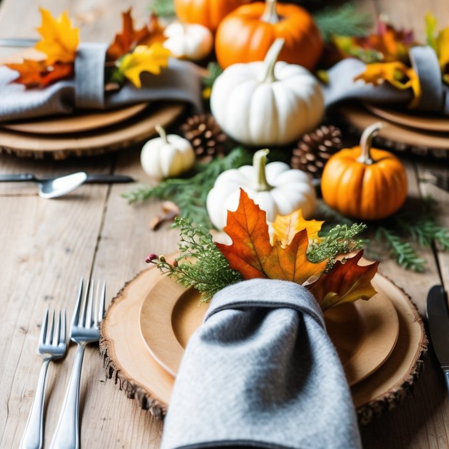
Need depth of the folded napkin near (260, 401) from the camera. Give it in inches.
40.3 in
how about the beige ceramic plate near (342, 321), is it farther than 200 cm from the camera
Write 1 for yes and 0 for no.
0
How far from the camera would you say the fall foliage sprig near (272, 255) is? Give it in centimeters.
114.3 cm
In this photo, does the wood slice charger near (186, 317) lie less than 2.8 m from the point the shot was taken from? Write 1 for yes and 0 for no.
1
